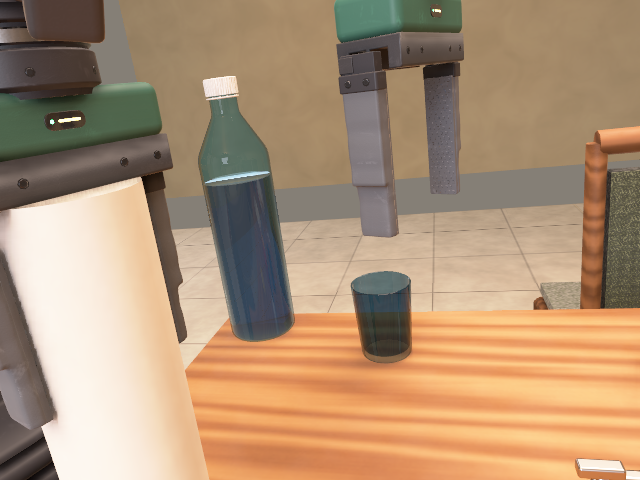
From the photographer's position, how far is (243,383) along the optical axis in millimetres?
566

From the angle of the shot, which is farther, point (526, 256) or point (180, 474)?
point (526, 256)

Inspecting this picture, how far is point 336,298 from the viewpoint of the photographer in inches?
99.92

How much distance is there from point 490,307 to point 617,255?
1.391 m

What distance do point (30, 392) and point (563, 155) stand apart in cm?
531.8

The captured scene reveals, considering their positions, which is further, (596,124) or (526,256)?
(596,124)

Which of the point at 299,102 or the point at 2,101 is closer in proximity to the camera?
the point at 2,101

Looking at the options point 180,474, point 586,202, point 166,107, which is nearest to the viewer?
point 180,474

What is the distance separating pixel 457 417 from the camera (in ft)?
1.525

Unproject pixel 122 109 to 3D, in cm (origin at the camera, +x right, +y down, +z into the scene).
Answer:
(-10.0, -6.6, 24.6)

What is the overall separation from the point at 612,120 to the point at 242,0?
3827 mm

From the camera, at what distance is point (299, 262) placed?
3.137m

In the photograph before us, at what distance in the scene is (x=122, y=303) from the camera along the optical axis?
234mm

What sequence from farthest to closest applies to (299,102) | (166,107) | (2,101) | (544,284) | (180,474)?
(166,107)
(299,102)
(544,284)
(180,474)
(2,101)

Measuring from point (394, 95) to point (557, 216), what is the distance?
7.437 ft

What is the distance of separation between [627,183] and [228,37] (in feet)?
16.430

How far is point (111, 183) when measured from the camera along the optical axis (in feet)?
0.810

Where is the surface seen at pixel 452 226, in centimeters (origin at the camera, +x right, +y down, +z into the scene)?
(93.5, -9.5, 344.3)

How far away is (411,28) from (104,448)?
295 millimetres

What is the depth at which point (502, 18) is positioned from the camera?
4.554m

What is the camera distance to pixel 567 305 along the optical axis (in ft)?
4.055

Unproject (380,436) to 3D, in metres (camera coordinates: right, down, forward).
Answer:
(0.056, 0.183, 0.454)

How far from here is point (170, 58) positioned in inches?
211.59
